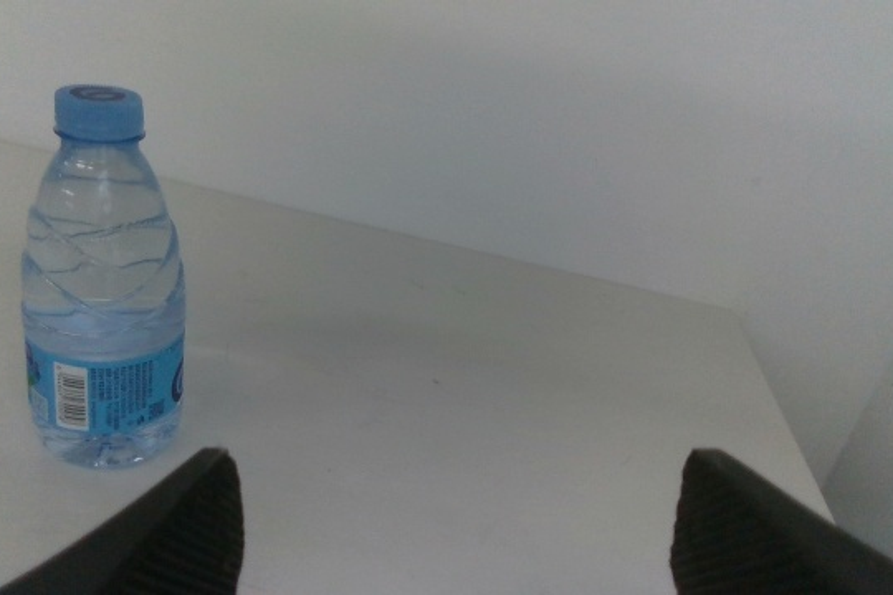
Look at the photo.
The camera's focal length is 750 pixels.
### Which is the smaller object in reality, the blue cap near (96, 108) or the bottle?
the blue cap

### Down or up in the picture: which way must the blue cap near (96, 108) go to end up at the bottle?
down

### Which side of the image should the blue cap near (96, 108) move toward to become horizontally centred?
right

